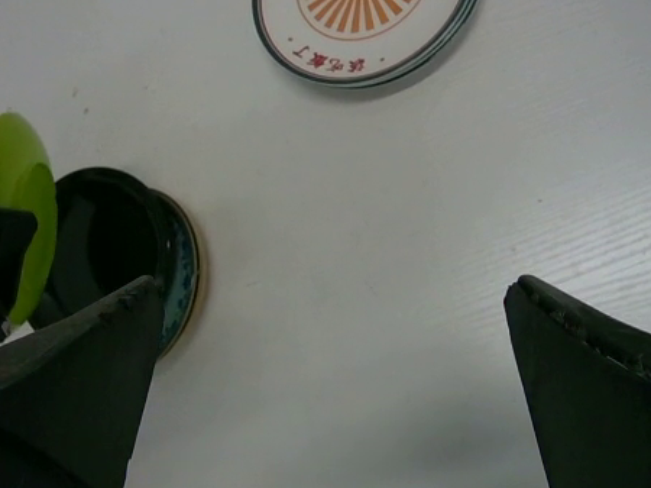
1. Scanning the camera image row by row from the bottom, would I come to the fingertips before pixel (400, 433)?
no
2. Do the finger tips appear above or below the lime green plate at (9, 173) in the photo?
below
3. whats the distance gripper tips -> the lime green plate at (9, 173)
28.0 centimeters
